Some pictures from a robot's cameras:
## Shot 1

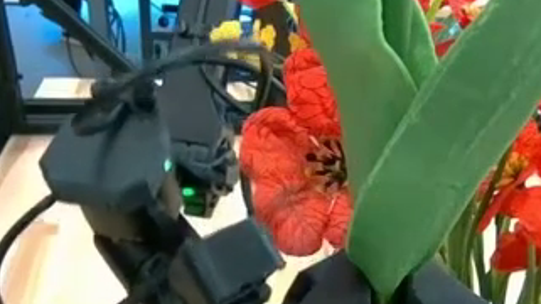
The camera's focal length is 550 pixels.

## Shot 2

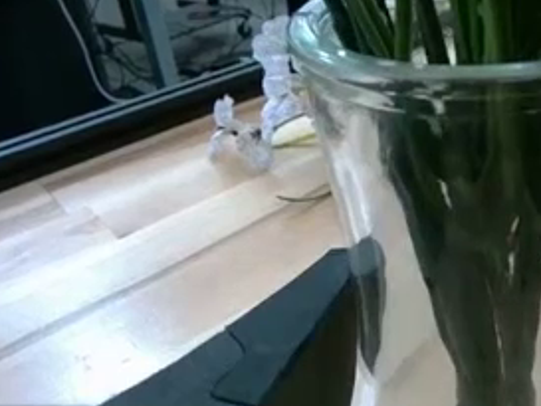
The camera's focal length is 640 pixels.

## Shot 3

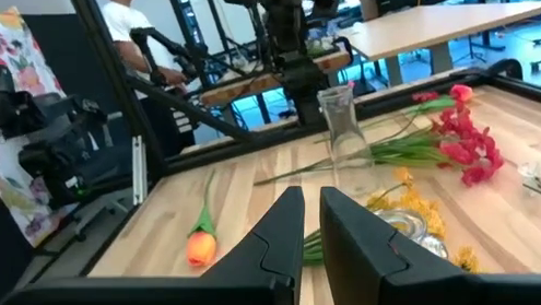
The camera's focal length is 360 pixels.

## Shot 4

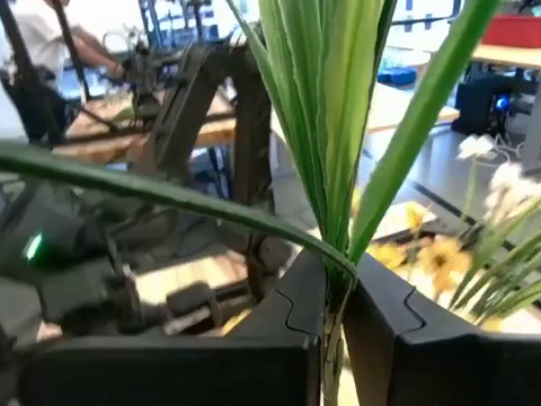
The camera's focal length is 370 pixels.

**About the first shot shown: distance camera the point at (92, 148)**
About 30.1 centimeters.

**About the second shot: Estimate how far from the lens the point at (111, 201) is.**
Its depth is about 35.8 centimeters.

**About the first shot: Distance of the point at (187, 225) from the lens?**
The point at (187, 225) sits about 33.9 centimeters away.

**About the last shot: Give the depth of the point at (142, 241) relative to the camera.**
Roughly 37.7 centimeters.

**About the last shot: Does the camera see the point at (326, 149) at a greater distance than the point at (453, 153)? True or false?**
False

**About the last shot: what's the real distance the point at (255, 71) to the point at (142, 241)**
I get 23.3 centimeters.

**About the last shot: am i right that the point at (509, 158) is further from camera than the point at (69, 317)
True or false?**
True

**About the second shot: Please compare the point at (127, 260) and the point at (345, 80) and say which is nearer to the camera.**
The point at (345, 80).

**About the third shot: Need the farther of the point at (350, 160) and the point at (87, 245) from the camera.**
The point at (87, 245) is farther.

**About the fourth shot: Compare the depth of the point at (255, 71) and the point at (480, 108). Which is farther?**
The point at (480, 108) is further.

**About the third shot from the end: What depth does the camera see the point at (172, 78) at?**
Maybe 265.7 centimeters.

